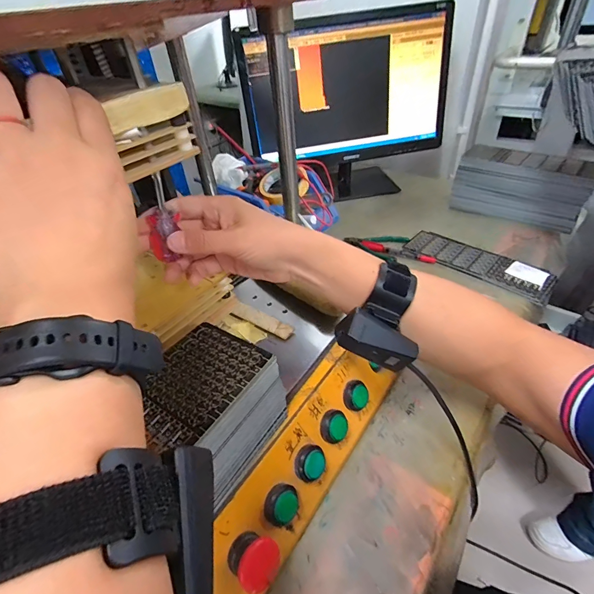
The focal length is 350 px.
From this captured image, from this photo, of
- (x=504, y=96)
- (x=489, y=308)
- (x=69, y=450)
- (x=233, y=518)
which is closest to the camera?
(x=69, y=450)

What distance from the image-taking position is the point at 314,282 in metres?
0.319

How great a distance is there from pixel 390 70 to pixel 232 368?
2.435 ft

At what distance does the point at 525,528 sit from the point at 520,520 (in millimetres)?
25

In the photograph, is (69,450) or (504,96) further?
(504,96)

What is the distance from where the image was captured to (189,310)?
34.7 centimetres

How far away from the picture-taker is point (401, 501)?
1.120 feet

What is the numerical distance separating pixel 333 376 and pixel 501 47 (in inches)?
47.91

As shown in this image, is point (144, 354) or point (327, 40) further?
point (327, 40)

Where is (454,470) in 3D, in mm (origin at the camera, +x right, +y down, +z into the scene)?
(163, 179, 361)

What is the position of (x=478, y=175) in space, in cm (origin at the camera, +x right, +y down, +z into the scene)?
(35.7, -23.9, 68.5)

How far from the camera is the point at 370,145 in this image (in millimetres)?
791

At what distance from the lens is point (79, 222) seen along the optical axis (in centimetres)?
16.4

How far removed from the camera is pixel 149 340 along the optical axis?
0.515ft

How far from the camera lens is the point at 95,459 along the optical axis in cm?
11.7

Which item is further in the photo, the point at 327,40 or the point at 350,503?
the point at 327,40

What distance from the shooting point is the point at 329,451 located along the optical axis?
351mm

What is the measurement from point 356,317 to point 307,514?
0.629 feet

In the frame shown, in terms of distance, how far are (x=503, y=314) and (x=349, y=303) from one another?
0.464ft

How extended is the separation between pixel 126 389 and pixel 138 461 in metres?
0.029

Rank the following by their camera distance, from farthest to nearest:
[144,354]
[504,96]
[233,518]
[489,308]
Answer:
1. [504,96]
2. [489,308]
3. [233,518]
4. [144,354]

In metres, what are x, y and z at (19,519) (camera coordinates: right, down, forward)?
(-0.076, 0.061, 0.096)

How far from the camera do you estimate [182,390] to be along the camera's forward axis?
255mm
